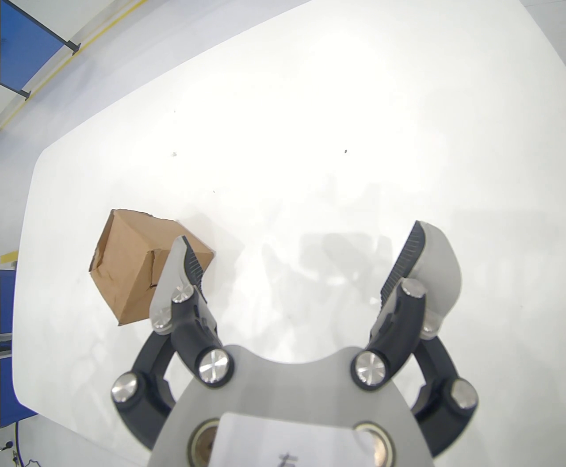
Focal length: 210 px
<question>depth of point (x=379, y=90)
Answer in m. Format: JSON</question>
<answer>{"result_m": 0.228}</answer>
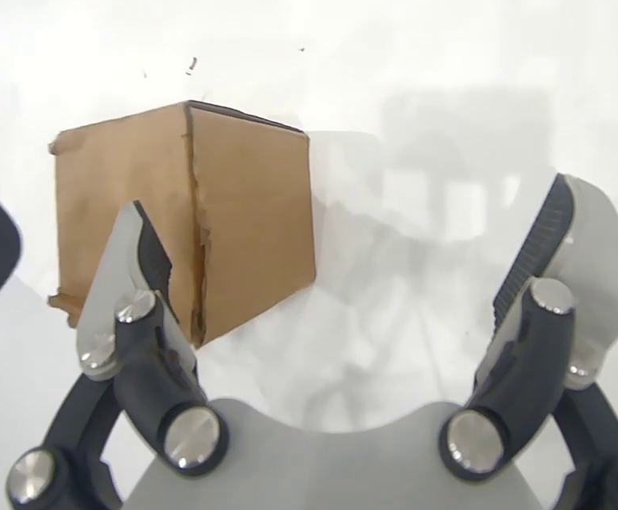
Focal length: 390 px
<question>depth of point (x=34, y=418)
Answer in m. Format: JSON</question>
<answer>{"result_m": 0.375}</answer>
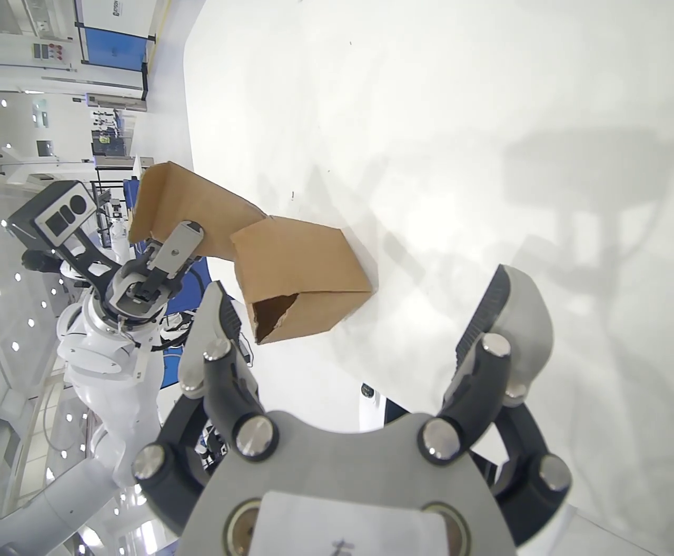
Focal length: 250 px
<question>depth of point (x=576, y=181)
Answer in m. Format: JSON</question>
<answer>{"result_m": 0.127}</answer>
